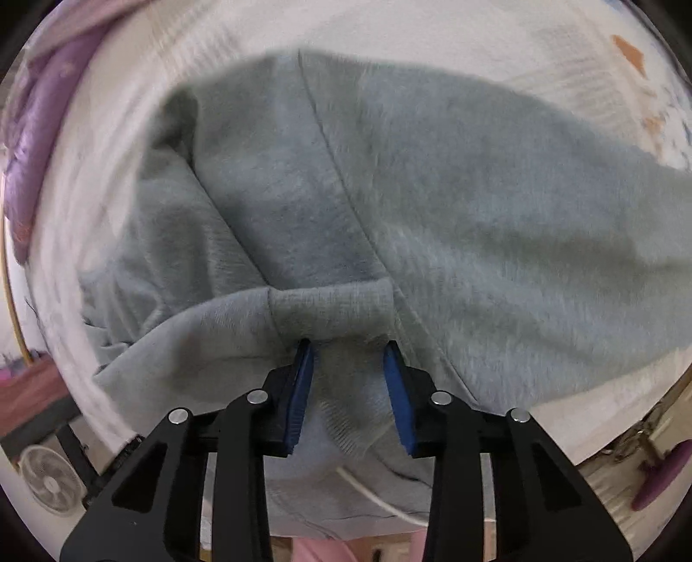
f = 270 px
distance from camera to pixel <512, 213>: 0.102 meters
straight-line distance pixel <314, 151> to pixel <276, 106>: 0.041 meters
pixel <281, 231> distance from lens: 0.128 meters
dist pixel <175, 277> to pixel <485, 149>: 0.174 meters
real distance pixel <281, 231> to pixel <363, 497>: 0.161 meters
pixel <485, 149> compared to pixel <276, 106>, nearer: Pixel <485, 149>
pixel <314, 151> camera range: 0.122 meters
